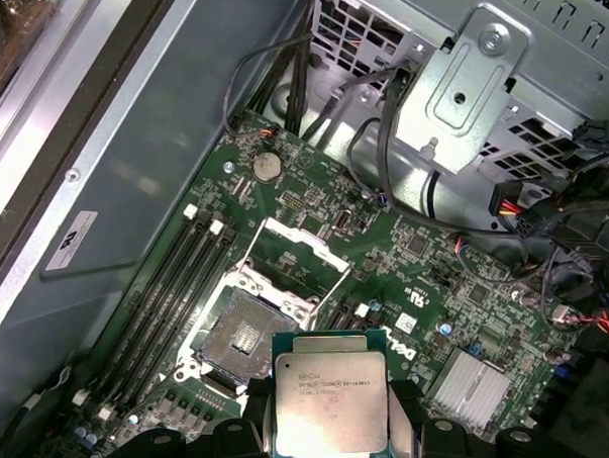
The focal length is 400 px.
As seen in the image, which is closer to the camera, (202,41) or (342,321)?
(202,41)

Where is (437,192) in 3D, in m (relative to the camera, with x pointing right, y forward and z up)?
(0.102, 0.304, 0.028)

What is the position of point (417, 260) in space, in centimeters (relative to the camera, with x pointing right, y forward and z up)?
(8.3, 29.3, -2.3)

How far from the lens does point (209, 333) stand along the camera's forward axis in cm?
28.3

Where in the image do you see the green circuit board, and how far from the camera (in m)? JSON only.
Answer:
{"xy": [418, 294], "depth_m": 0.292}

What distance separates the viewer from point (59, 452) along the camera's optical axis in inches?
11.04

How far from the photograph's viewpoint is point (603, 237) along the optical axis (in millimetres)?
220

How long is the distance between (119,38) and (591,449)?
326 mm

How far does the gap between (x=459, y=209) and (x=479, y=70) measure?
0.12m

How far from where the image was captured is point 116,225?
205mm

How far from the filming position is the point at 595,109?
214 mm

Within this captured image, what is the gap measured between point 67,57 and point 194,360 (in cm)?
24.9

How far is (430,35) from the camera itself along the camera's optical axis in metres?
0.21

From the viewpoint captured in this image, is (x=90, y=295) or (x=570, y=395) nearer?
(x=90, y=295)

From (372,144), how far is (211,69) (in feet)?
0.46

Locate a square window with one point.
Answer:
(292, 255)

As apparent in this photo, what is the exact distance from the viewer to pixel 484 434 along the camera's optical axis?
11.52 inches

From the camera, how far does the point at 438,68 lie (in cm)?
21.1

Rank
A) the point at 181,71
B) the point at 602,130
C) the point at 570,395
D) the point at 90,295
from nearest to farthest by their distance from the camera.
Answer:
the point at 181,71, the point at 602,130, the point at 90,295, the point at 570,395
